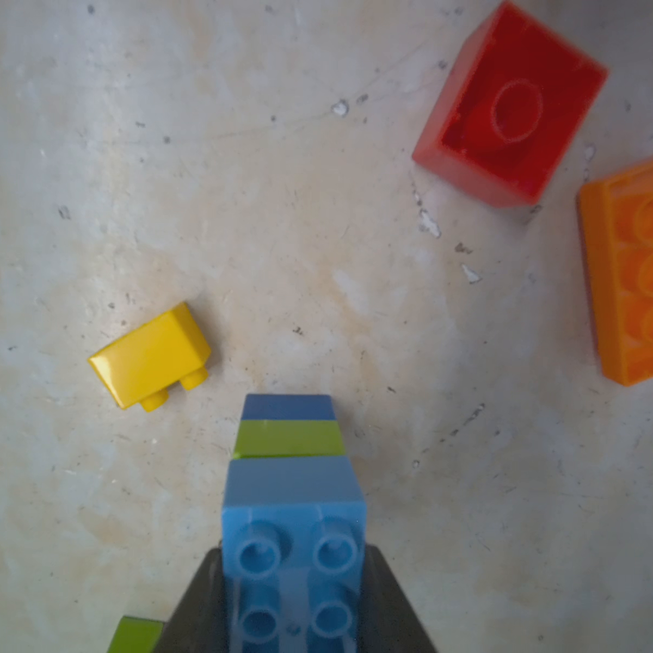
To check whether a tray fits between them, you run a ruler from the small yellow brick at pixel column 159, row 355 toward the light blue brick at pixel column 294, row 501. Which way in the picture does it point, right or left?
Answer:
Right
If this image were a map with north pointing up, which of the small yellow brick at pixel column 159, row 355 or the light blue brick at pixel column 294, row 501 would lie further north?
Answer:
The small yellow brick
Of the two ends of the x-interval covering the small yellow brick at pixel column 159, row 355 and the light blue brick at pixel column 294, row 501, which, left or right, is set by the small yellow brick at pixel column 159, row 355?
Answer:
Left
